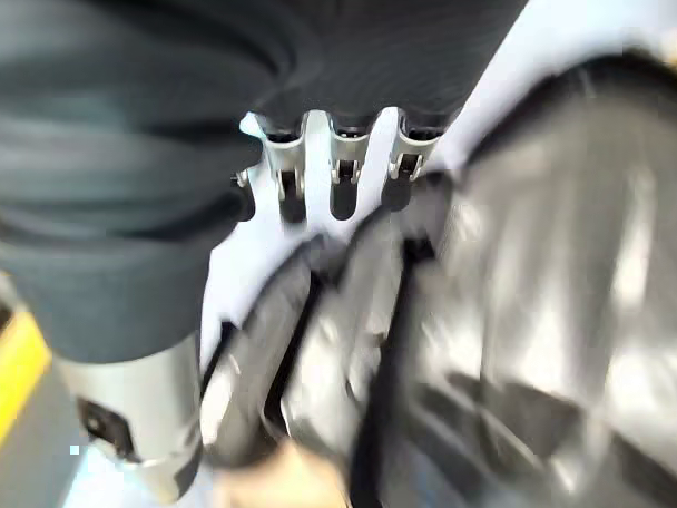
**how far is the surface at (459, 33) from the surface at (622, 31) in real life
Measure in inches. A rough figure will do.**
approximately 12 inches

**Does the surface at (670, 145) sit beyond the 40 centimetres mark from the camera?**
no

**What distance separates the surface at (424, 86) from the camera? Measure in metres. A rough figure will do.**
approximately 0.08 metres

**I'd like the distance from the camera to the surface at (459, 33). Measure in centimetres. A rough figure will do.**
approximately 7 centimetres

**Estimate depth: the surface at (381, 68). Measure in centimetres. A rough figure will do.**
approximately 7 centimetres

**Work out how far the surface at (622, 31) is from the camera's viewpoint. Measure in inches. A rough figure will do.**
approximately 11 inches

